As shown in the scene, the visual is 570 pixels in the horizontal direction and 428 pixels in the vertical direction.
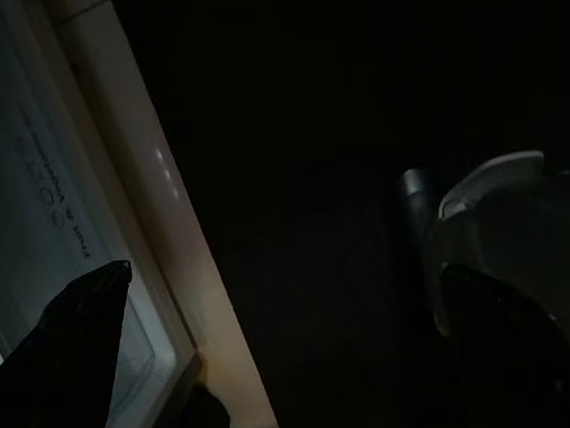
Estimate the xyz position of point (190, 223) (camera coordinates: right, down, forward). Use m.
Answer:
(-0.109, 0.011, 0.609)

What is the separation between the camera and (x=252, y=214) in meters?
0.605

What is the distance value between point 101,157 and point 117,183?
33 mm

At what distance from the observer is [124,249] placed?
53.4 cm

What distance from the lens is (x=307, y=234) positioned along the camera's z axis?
0.604 meters

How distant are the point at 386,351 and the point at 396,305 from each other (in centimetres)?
5.5

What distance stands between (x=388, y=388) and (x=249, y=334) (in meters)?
0.173

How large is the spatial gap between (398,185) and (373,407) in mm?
259

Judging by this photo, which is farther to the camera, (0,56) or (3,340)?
(0,56)

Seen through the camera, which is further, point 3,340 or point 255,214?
point 255,214

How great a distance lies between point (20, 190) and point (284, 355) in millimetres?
349

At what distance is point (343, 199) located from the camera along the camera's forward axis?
1.941 ft

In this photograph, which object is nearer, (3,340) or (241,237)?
(3,340)

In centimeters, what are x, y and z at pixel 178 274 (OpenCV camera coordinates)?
(-12.6, 7.1, 62.1)

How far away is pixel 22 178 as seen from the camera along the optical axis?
17.46 inches

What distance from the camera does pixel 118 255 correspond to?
0.531 meters

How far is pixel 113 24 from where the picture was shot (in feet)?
1.864

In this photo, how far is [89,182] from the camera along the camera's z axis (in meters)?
0.510

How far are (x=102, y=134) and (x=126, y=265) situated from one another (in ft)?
1.657

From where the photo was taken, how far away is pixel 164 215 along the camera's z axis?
0.604 m

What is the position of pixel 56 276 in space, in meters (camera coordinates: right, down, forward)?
(-0.199, 0.055, 0.454)
